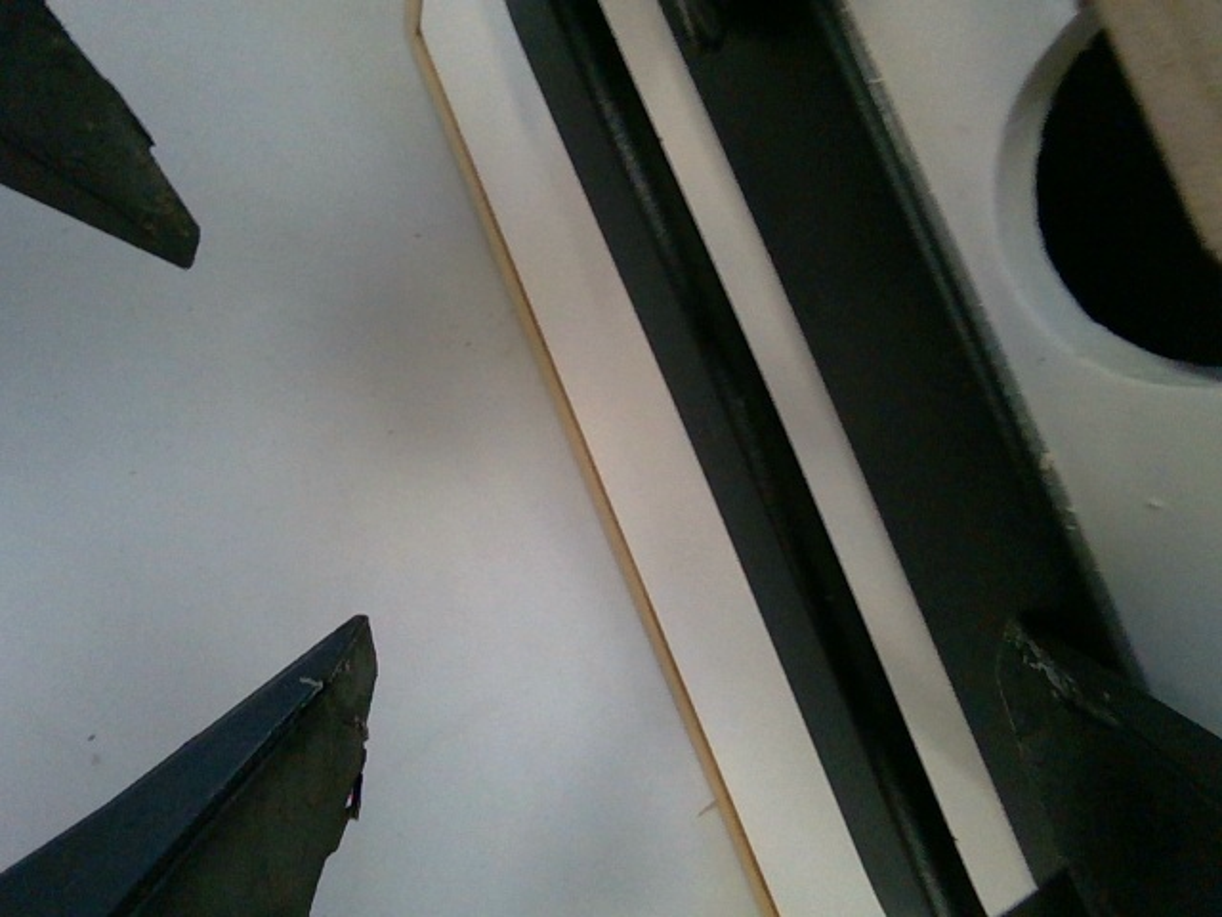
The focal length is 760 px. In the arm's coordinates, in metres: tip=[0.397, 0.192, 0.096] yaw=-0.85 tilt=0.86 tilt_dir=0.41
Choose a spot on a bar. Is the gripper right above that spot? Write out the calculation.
Bar: pixel (726, 440)
Spot straight below the gripper: (464, 665)
Error right in the image ≈ 0.001 m
Error up in the image ≈ 0.023 m
Image right, in the arm's axes = (cos(yaw), sin(yaw)) = (cos(-0.85), sin(-0.85)) = (0.660, -0.751)
Image up, in the arm's axes = (-sin(yaw), cos(yaw)) = (0.751, 0.660)
Move = error right × image right + error up × image up = 0.001 × (0.660, -0.751) + 0.023 × (0.751, 0.660) = (0.018, 0.014) m
Goal = tip + move = (0.397, 0.192) + (0.018, 0.014) = (0.415, 0.206) m
Distance to move = √(0.018² + 0.014²) = 0.023 m
Lined up (within 0.02 m)? 0.023 ≥ 0.02, so no
